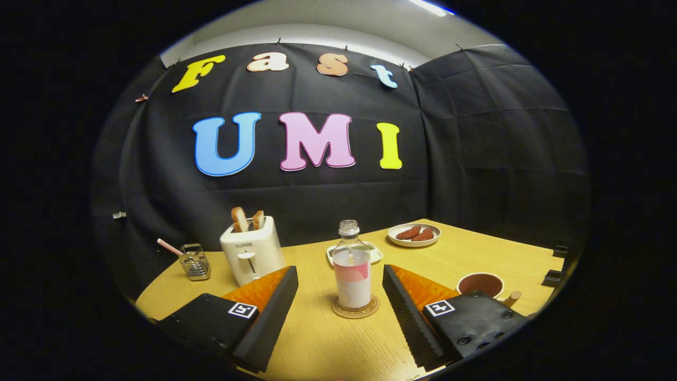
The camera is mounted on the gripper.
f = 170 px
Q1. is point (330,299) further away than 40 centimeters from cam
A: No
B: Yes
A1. A: No

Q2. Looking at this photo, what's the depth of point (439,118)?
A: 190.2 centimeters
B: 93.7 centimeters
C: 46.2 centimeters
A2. B: 93.7 centimeters

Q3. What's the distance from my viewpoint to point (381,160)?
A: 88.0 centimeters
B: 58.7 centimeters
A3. A: 88.0 centimeters

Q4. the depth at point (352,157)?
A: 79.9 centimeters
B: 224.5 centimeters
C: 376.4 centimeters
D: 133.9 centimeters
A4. A: 79.9 centimeters

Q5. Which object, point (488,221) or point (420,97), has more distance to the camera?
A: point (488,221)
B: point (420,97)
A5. B: point (420,97)

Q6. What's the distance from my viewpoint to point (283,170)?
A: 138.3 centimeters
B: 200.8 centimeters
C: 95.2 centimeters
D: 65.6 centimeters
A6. D: 65.6 centimeters

